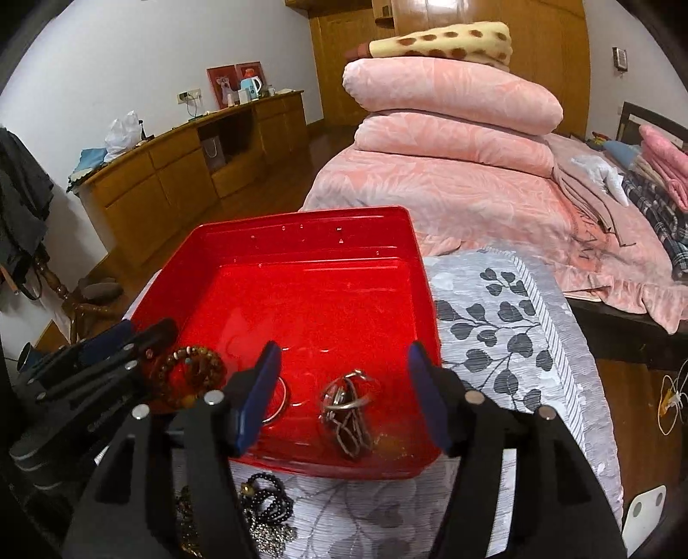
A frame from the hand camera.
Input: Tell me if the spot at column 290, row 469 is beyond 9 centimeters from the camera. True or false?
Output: true
